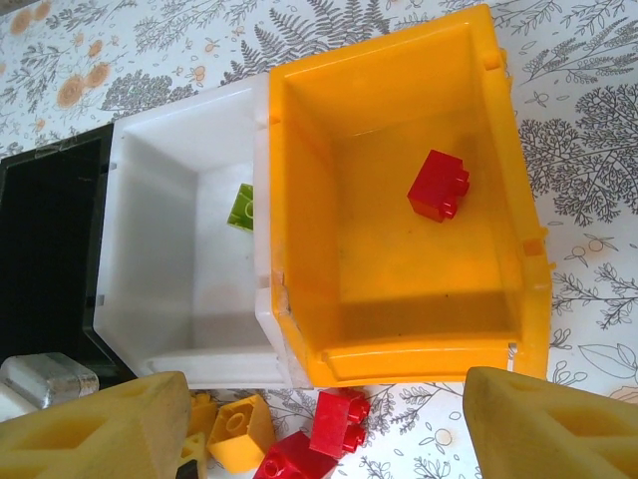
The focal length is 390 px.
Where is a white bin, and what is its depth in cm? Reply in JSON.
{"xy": [182, 276], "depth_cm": 29.4}
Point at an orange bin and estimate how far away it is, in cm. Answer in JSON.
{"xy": [389, 294], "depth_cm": 24.6}
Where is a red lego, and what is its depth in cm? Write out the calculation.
Position in the image: (442, 182)
Endpoints: (417, 175), (458, 196)
Size in pixels = √((458 − 417)² + (196 − 175)²) = 46 px
Physical size ≈ 2.6 cm
Distance from the camera = focal length × physical size / size in pixels = 390 × 2.6 / 46 = 22.0 cm
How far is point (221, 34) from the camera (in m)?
0.361
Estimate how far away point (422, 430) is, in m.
0.225
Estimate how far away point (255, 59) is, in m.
0.338
